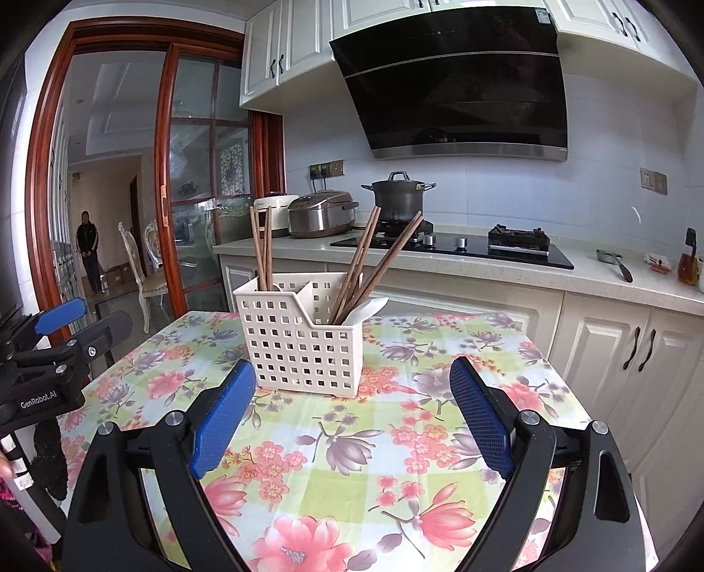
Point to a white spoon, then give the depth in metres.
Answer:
(370,308), 0.294 metres

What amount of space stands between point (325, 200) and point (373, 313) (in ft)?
3.243

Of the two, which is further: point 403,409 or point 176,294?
point 176,294

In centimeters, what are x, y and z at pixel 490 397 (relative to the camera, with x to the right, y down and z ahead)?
(4.6, 3.5, 7.8)

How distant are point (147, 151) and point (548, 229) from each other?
547.3 centimetres

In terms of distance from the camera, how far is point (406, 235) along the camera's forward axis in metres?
0.335

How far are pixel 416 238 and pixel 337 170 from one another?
2.568 feet

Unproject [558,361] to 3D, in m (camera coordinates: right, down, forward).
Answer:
(0.561, 0.195, 0.573)

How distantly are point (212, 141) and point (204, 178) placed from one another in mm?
245

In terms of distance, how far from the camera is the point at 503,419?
0.067 metres

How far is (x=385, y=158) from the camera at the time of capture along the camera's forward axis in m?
1.196

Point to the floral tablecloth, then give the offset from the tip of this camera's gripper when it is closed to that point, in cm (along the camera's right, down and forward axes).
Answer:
[352, 440], offset (-0.3, 12.7, 13.8)

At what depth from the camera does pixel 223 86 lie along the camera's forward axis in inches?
48.56

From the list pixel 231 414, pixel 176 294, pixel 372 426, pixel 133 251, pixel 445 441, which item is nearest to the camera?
pixel 231 414

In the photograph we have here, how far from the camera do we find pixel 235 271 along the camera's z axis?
1.280 meters

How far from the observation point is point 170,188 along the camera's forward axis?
1128 millimetres

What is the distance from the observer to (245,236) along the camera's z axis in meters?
1.684

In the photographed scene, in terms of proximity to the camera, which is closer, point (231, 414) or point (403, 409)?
point (231, 414)

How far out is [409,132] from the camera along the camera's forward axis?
1028 millimetres

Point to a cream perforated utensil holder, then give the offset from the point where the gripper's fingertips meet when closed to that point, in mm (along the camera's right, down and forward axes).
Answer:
(303,336), offset (-61, 17, 186)
